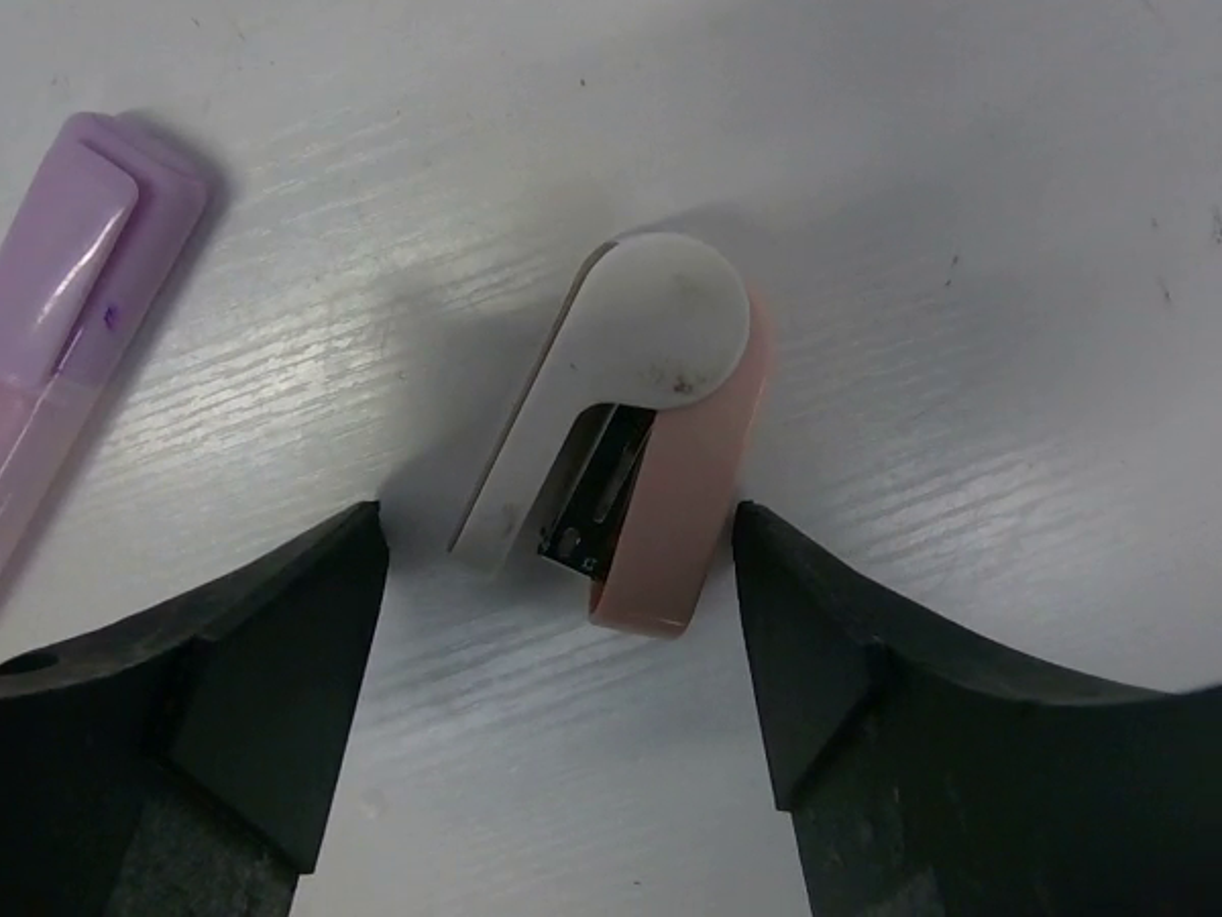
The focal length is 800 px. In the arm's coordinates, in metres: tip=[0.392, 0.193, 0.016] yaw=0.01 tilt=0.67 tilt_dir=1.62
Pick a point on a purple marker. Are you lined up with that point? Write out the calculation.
Purple marker: pixel (115, 202)
Spot straight below the gripper: (556, 524)
Error right in the picture ≈ -0.068 m
Error up in the picture ≈ 0.058 m
Picture right, in the arm's axes = (cos(yaw), sin(yaw)) = (cos(0.01), sin(0.01)) = (1.000, 0.010)
Picture up, in the arm's axes = (-sin(yaw), cos(yaw)) = (-0.010, 1.000)
Move = error right · picture right + error up · picture up = -0.068 · (1.000, 0.010) + 0.058 · (-0.010, 1.000) = (-0.069, 0.057) m
Goal = tip + move = (0.392, 0.193) + (-0.069, 0.057) = (0.323, 0.250) m
Length of the move = √((-0.069)² + 0.057²) = 0.089 m
Lined up (within 0.02 m)? 0.089 ≥ 0.02, so no
